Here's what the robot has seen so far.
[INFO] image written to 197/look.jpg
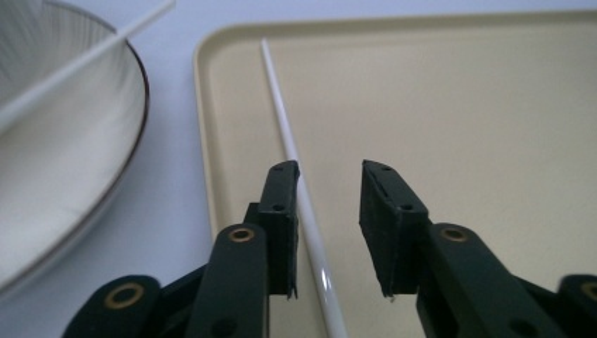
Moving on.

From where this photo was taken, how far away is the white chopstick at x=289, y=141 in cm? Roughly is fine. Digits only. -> 16
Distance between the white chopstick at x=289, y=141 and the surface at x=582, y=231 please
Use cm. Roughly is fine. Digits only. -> 16
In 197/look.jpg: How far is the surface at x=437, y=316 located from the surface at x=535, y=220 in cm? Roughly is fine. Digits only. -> 13
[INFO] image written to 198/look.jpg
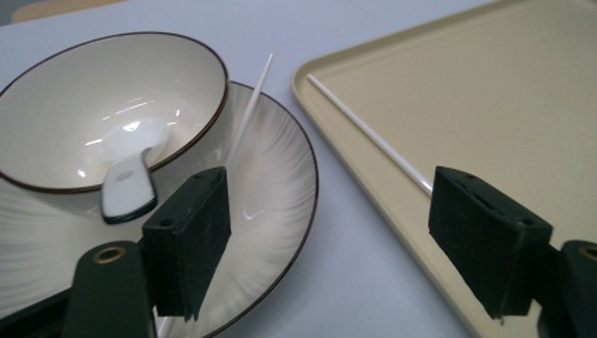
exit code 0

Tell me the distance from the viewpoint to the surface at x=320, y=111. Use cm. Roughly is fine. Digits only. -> 24
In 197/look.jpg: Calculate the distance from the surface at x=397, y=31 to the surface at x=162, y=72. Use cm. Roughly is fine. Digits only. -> 17
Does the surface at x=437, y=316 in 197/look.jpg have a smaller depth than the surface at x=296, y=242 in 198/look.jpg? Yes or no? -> yes
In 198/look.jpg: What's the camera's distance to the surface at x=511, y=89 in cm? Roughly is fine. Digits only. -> 26
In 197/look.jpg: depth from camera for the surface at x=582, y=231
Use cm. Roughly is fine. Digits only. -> 15
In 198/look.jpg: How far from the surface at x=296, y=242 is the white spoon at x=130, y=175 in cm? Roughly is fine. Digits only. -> 8
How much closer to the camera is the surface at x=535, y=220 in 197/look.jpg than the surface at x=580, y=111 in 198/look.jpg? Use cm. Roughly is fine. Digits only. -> 9
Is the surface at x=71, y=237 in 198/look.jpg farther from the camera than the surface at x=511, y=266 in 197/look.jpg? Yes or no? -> yes
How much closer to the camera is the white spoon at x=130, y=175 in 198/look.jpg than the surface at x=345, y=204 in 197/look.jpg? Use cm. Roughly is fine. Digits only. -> 4
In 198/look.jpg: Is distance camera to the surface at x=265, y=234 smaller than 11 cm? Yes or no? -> no
